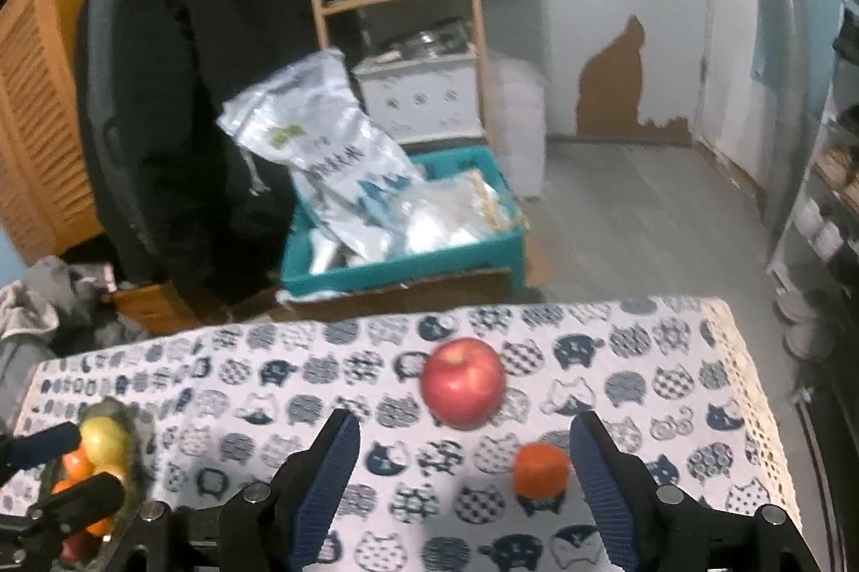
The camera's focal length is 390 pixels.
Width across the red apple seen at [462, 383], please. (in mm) Something like 68 mm.
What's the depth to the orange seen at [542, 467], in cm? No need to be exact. Maybe 26 cm.
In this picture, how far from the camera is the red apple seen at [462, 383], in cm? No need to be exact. I'd estimate 29 cm.
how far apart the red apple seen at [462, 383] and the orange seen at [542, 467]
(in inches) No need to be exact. Somewhere around 3 in.
